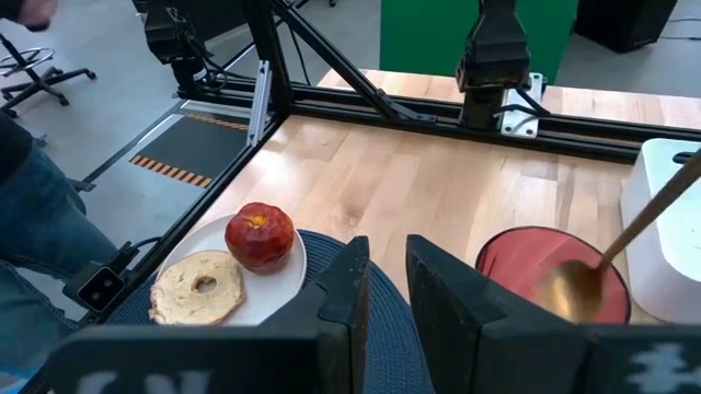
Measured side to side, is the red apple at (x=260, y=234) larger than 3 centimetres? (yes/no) yes
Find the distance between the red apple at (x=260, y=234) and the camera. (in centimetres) 38.1 centimetres
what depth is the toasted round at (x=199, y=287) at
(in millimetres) 429 millimetres
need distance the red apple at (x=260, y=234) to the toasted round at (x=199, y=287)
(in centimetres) 12.0 centimetres
